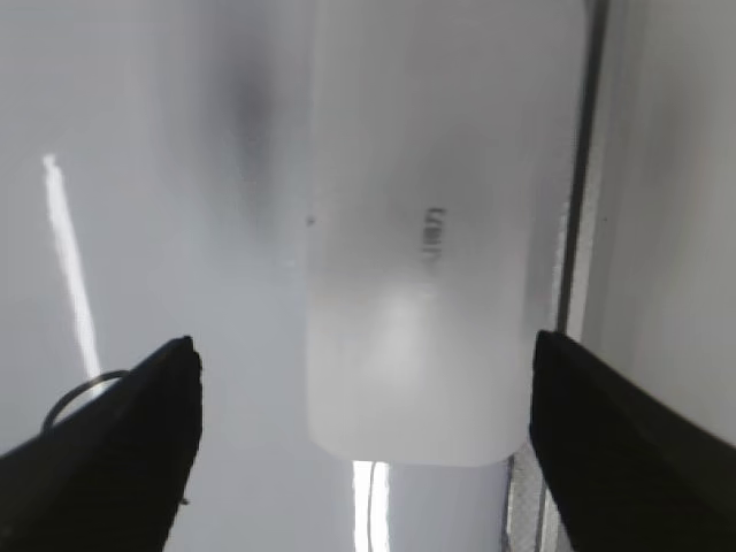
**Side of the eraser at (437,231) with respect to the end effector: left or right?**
Right, no doubt.

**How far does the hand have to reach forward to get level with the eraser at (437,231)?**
Approx. 3.8cm.

